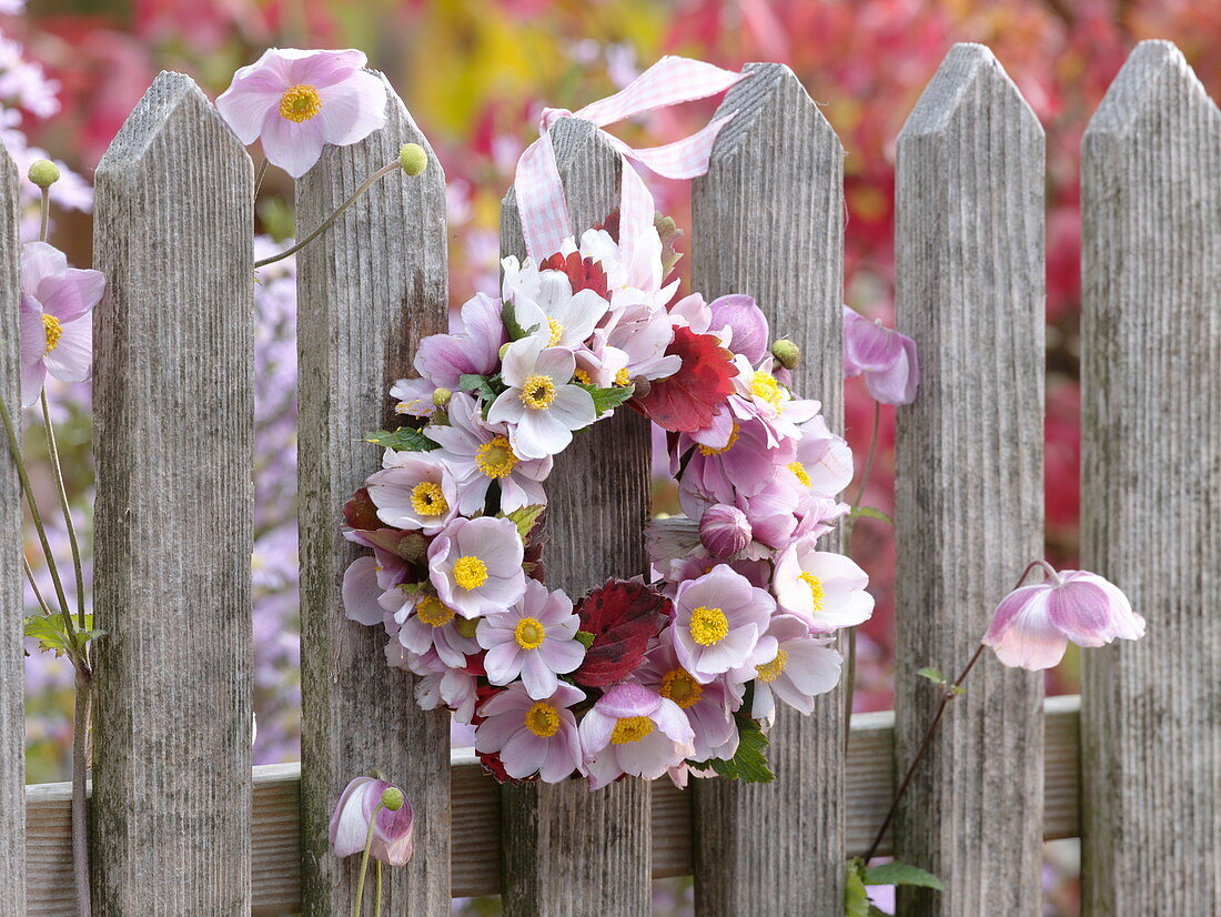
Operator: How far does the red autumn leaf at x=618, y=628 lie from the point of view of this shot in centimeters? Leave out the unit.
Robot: 69.9
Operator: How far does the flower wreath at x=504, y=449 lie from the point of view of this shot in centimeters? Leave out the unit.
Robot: 68.0
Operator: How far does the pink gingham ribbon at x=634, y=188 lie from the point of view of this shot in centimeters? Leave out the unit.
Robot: 72.4
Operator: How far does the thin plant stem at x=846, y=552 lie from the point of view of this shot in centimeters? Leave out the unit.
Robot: 80.3
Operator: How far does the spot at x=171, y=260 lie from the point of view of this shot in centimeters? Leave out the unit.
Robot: 69.2
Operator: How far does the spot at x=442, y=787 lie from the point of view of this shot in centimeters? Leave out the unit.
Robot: 73.8
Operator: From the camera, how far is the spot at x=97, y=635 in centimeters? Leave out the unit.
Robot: 68.7
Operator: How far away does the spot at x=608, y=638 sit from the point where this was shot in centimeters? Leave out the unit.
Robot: 69.9
